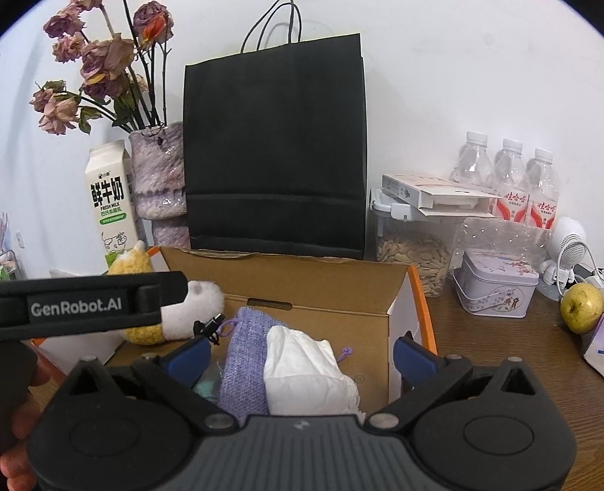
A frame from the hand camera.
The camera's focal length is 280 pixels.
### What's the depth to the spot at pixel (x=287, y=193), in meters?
about 0.336 meters

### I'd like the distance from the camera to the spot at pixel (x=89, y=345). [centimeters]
about 22.3 centimeters

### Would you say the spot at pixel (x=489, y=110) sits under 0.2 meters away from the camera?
nope

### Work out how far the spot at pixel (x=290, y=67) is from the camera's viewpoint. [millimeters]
about 263 millimeters

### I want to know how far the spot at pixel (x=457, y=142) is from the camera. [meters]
about 0.341 meters

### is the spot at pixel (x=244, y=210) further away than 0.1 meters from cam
yep

